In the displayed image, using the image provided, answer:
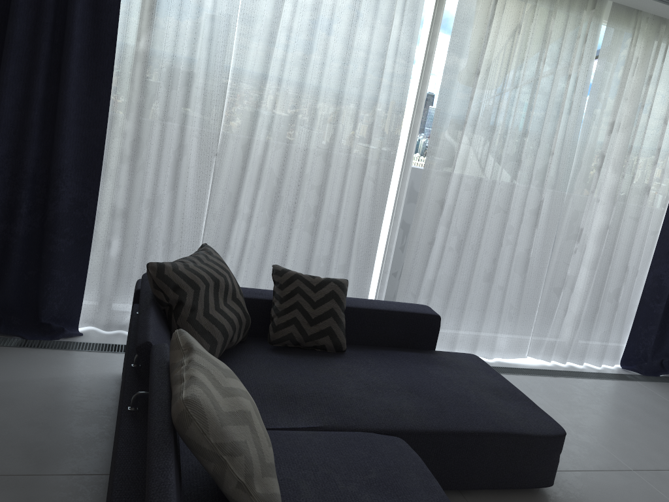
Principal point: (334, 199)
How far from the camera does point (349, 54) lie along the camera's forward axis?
3416 millimetres

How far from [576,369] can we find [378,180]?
212 cm

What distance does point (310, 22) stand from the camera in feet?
10.9

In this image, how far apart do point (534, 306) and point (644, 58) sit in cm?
190

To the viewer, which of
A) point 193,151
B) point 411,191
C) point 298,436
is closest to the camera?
point 298,436

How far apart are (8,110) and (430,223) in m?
2.49

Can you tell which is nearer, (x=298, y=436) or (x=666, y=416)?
(x=298, y=436)

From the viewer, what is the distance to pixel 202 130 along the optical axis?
129 inches

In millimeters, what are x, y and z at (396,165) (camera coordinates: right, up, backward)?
(410, 226, -3791)

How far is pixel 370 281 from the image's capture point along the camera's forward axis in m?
3.77

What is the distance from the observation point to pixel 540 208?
393 centimetres

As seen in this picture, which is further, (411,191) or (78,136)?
(411,191)

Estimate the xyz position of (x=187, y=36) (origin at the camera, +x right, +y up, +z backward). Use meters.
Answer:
(-0.82, 0.91, -3.20)

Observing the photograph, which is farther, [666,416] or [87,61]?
[666,416]

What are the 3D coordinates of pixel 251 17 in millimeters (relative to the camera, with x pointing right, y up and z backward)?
(-470, 1026, -3253)

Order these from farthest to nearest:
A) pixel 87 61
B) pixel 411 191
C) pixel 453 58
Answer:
pixel 411 191 > pixel 453 58 > pixel 87 61

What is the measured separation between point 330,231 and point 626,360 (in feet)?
8.76

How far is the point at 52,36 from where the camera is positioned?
296 centimetres

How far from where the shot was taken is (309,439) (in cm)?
205

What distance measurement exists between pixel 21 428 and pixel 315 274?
1832mm

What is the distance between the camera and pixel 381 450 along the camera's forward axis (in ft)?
6.81

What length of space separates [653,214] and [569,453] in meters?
2.17

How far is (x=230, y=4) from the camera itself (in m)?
3.21
